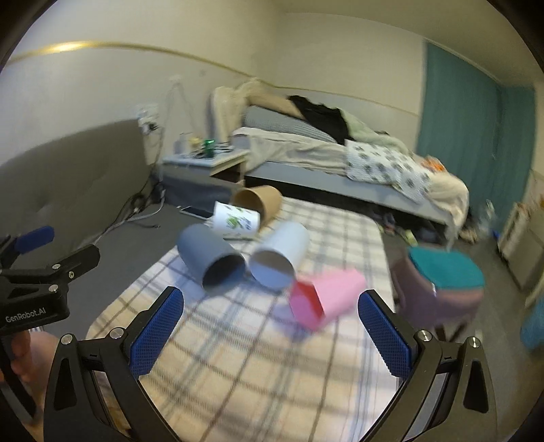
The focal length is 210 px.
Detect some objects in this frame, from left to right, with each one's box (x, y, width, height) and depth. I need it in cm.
white bedside table: [163, 150, 84, 35]; 128.3 cm
dark gray cylinder cup: [177, 224, 69, 71]; 24.7 cm
black smartphone: [180, 206, 33, 13]; 89.1 cm
green can: [203, 139, 12, 19]; 106.2 cm
white paper cup: [211, 201, 49, 37]; 36.8 cm
brown cardboard cylinder: [230, 185, 52, 42]; 41.1 cm
white paper cup: [249, 222, 60, 68]; 30.8 cm
pink cup: [289, 269, 78, 62]; 22.6 cm

